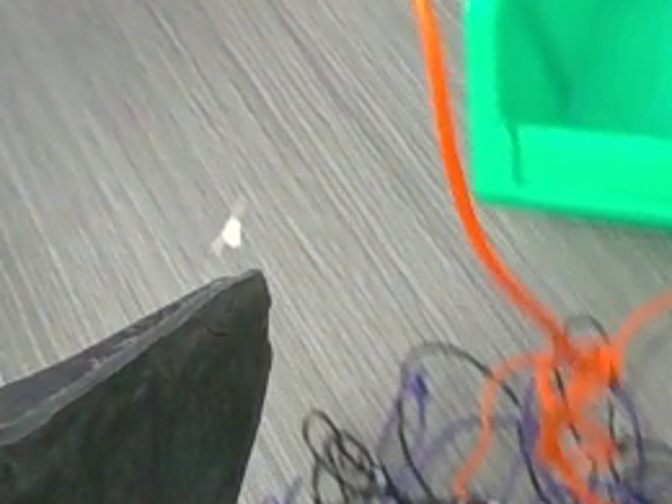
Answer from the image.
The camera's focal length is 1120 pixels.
distance between point <528, 65> and point <476, 153> (centimeters): 3.6
point <357, 259> / point <440, 370> distance (centimeters): 5.6
depth to point <515, 484> (centimeters): 35.4
range to point <357, 259> (centimeters): 41.3
additional distance point <476, 153> beyond point <223, 420> (centimeters): 22.1
